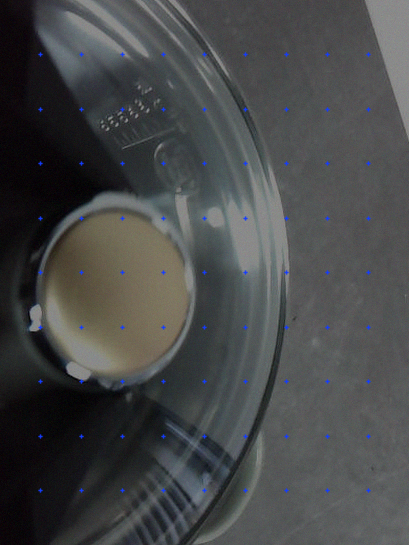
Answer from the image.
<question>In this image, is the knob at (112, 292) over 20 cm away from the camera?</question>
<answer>Nope</answer>
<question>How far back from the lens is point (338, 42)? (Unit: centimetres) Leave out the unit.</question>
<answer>48.9</answer>
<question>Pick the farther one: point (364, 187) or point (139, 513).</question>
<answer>point (364, 187)</answer>
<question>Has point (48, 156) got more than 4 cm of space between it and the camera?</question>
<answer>Yep</answer>
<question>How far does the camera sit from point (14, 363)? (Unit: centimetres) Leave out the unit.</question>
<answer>10.0</answer>
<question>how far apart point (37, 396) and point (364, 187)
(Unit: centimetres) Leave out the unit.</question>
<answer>46.8</answer>
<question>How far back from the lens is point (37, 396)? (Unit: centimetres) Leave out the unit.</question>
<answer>11.5</answer>
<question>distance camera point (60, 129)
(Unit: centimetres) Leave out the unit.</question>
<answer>8.9</answer>
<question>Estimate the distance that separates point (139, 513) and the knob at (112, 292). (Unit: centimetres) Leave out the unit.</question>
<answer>9.6</answer>
